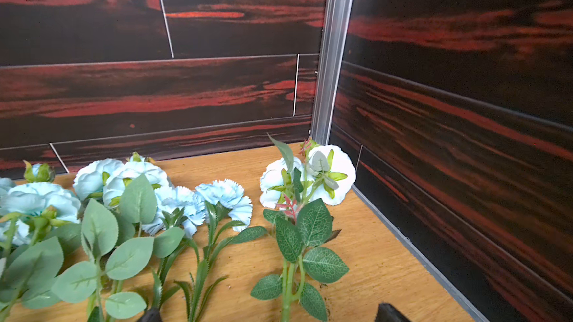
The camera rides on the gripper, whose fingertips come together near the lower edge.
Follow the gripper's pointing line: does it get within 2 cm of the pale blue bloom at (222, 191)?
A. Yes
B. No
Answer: B
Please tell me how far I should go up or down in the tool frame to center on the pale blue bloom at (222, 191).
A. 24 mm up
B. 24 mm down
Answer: B
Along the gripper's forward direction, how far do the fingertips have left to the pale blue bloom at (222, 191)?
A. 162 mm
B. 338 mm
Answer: A
